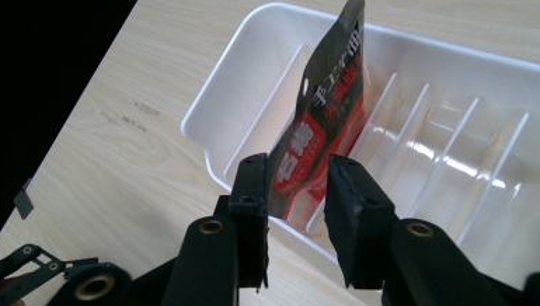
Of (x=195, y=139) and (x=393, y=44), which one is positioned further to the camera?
(x=195, y=139)

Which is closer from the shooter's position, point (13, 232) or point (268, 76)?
point (268, 76)

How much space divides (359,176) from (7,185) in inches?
21.96

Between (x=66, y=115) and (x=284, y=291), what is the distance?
0.43 meters

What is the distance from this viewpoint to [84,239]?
364 millimetres

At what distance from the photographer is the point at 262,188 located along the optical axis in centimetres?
8.1

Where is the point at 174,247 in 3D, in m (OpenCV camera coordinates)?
(-0.098, 0.098, 0.312)

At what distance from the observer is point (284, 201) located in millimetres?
168

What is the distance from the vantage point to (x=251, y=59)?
0.25 meters

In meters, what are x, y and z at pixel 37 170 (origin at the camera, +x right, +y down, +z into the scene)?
(-0.337, 0.025, 0.434)

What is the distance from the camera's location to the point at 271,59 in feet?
0.87

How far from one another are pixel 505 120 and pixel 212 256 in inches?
8.47

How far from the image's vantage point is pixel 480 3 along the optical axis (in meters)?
0.26

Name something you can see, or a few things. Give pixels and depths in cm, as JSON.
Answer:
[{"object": "packet", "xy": [330, 93], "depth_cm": 15.7}]

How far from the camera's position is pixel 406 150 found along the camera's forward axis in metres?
0.25

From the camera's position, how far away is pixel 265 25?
0.797 feet

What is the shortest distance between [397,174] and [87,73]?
0.47m

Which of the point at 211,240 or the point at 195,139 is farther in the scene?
the point at 195,139
